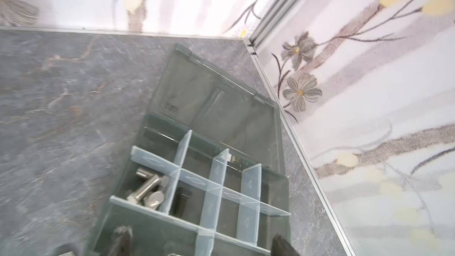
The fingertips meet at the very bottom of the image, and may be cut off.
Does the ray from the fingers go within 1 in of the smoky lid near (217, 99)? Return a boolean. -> false
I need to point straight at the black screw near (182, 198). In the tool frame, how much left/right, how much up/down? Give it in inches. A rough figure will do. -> 1 left, 6 down
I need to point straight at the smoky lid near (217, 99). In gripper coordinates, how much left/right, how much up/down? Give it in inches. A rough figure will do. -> 2 right, 2 down
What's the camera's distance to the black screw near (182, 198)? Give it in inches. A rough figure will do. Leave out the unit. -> 13
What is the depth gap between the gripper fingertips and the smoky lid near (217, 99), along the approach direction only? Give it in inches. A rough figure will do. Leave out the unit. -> 14
